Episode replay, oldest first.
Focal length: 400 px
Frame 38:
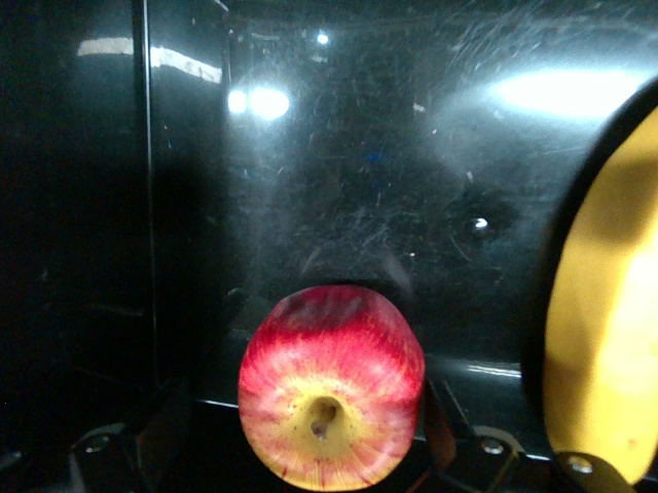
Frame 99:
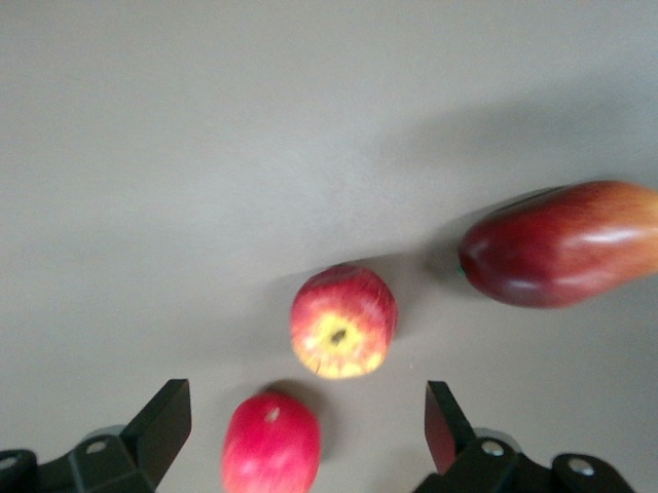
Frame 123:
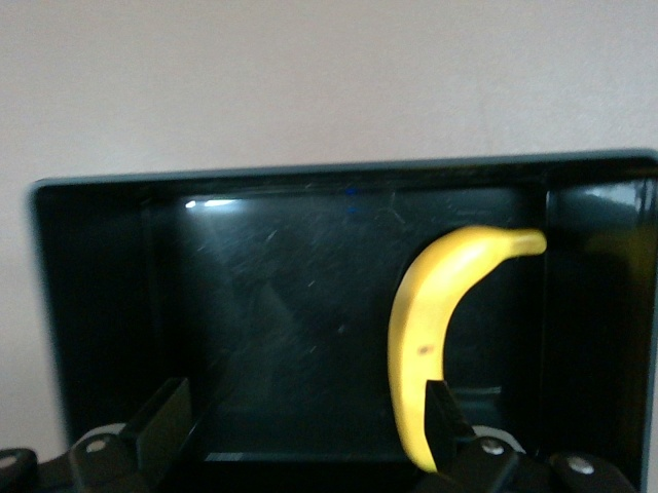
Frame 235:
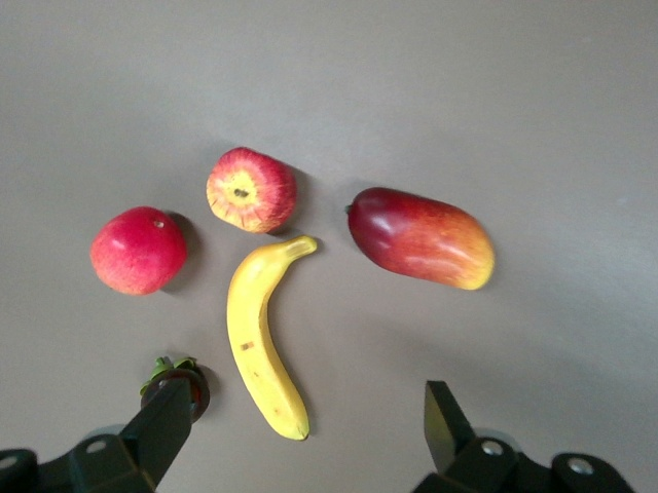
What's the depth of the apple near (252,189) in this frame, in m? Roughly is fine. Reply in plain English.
0.31 metres, roughly.
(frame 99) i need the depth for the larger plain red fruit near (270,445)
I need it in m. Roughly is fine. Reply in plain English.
Estimated at 0.27 metres.
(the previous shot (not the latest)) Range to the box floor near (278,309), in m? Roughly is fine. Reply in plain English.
It's about 0.31 metres away.
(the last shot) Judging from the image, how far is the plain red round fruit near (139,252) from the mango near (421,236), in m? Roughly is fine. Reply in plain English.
I'd say 0.23 metres.
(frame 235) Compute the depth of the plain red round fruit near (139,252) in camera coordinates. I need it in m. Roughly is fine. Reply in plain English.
Estimated at 0.33 metres.
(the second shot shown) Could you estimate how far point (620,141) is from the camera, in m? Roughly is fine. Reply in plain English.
It's 0.24 metres away.
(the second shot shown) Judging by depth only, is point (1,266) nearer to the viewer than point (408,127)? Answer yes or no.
No.
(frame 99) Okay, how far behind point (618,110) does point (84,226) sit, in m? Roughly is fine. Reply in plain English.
About 0.09 metres.
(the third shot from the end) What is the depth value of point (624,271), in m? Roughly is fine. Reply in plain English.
Around 0.21 metres.
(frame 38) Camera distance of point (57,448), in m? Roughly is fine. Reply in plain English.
I'd say 0.15 metres.
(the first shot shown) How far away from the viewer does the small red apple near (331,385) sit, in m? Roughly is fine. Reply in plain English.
It's roughly 0.12 metres from the lens.
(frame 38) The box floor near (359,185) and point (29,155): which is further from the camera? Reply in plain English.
The more distant is the box floor near (359,185).
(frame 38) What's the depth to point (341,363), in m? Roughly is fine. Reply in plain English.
Close to 0.12 metres.
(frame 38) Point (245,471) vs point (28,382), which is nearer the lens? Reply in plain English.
It's point (28,382).
